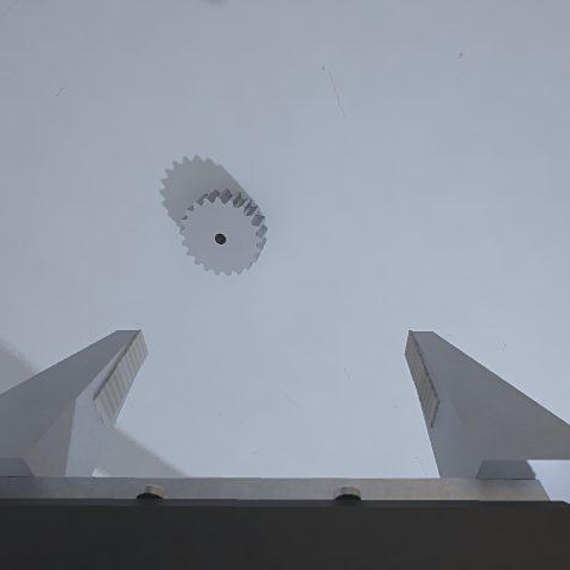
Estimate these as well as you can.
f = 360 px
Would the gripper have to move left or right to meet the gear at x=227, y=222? left
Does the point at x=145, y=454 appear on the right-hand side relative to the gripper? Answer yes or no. no
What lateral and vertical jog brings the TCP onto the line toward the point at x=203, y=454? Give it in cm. 7.9 cm left / 20.9 cm down
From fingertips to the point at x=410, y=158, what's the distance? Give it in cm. 12.0 cm
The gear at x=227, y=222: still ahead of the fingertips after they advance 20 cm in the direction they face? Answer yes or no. no
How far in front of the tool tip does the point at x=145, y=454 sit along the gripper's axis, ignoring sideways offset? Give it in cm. 10.8 cm
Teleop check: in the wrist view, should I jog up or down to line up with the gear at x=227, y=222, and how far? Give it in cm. 0.6 cm up
